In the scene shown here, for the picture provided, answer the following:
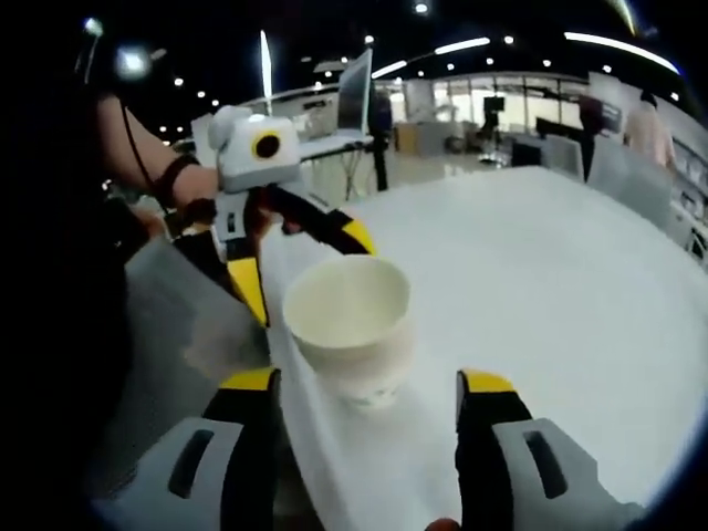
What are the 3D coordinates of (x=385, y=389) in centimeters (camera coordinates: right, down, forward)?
(1.3, 8.1, 14.2)

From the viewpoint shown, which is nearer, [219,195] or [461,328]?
[219,195]

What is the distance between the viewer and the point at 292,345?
24.4 centimetres

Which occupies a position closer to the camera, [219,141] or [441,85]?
[219,141]

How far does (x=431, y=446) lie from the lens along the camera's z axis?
0.141m

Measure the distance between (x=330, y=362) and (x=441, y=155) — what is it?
5567mm

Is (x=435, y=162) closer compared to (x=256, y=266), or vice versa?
(x=256, y=266)

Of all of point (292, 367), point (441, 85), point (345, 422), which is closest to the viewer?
point (345, 422)

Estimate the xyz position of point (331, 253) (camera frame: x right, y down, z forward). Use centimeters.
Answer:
(-5.8, -2.6, 39.0)

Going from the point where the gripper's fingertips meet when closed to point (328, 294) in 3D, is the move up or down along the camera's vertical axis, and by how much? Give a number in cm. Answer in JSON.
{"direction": "up", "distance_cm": 3.9}

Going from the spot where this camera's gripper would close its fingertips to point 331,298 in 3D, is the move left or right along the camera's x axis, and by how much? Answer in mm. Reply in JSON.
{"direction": "left", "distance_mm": 33}

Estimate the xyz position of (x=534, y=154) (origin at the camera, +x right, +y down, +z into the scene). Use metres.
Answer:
(2.931, -1.998, 2.929)

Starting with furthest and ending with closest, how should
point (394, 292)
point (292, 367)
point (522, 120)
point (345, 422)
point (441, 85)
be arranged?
1. point (441, 85)
2. point (522, 120)
3. point (292, 367)
4. point (345, 422)
5. point (394, 292)

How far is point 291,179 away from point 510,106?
6.005 metres

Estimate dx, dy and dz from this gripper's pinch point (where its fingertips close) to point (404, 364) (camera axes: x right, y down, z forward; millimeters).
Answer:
(12, 4, 8)

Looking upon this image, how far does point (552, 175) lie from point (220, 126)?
1.153m

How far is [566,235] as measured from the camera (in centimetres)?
34.9

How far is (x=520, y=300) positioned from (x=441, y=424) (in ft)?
0.599

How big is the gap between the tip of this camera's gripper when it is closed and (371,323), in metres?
0.027

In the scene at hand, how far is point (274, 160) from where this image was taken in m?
0.183

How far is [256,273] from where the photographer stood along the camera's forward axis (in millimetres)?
148

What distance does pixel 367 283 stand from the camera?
5.97 inches

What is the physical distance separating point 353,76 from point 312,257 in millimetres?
547

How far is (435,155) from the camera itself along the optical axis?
4.698 meters

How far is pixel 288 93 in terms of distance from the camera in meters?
4.318

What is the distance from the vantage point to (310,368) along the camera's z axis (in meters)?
0.218

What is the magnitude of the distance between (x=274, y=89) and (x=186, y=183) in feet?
20.351
